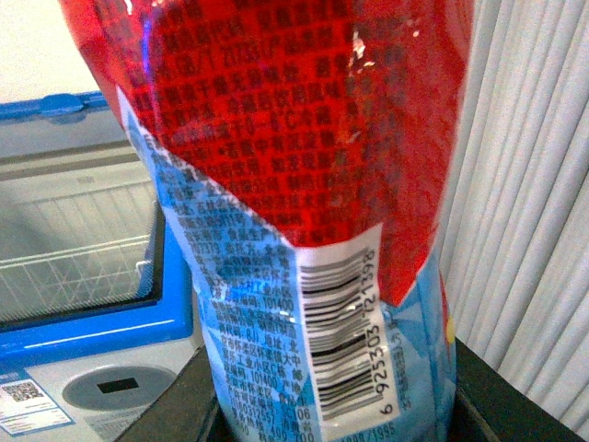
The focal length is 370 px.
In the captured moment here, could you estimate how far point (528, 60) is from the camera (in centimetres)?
43.0

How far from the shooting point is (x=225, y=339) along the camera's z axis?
6.4 cm

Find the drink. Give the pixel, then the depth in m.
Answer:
[304, 184], 0.056 m

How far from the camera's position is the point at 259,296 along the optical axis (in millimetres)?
61

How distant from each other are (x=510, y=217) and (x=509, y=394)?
20.42 inches

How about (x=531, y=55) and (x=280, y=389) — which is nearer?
(x=280, y=389)

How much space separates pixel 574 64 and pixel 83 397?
0.603m

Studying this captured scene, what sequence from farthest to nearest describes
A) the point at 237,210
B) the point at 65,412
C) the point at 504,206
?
the point at 504,206 → the point at 65,412 → the point at 237,210

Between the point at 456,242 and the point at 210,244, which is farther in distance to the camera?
the point at 456,242

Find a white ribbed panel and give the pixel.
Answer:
(534, 184)

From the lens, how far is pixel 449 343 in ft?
0.228

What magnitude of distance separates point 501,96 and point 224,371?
0.559 metres

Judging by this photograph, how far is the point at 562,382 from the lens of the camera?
44.0 cm

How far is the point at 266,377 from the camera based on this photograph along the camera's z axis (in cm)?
6.2

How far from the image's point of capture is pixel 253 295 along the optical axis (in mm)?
62

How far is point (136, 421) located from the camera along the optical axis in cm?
6.1

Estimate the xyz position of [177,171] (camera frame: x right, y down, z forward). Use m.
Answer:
(-0.019, -0.009, 0.060)

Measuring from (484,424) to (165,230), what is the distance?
0.423 metres

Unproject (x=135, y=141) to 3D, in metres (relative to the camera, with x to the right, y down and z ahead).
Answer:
(-0.027, -0.014, 0.062)
